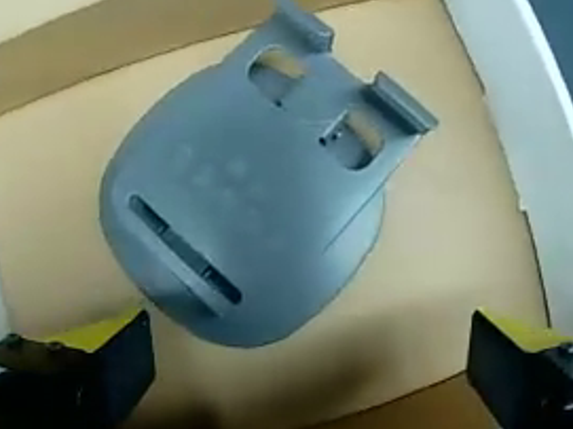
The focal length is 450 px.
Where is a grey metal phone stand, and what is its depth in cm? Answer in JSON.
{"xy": [250, 201], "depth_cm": 14.4}
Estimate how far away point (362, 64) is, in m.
0.159
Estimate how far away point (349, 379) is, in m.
0.139
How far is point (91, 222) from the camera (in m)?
0.144
